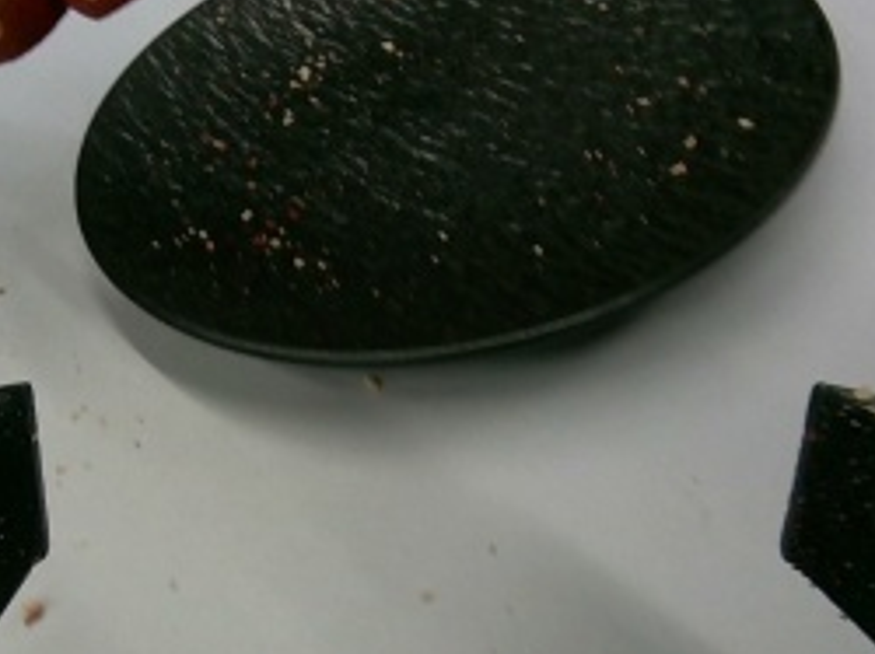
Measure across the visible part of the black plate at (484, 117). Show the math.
Actual span ≈ 19.9 cm
Edges: (85, 139), (820, 139)
Span in the image = 820 - 85 = 735 px
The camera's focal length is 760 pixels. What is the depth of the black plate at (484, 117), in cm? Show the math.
Depth = focal length × actual span / span in the image = 760 × 19.9 / 735 = 20.6 cm
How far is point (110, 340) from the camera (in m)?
0.211
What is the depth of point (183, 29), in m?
0.270
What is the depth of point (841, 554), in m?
0.080
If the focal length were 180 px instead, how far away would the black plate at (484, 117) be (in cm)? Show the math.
Depth = focal length × actual span / span in the image = 180 × 19.9 / 735 = 4.9 cm
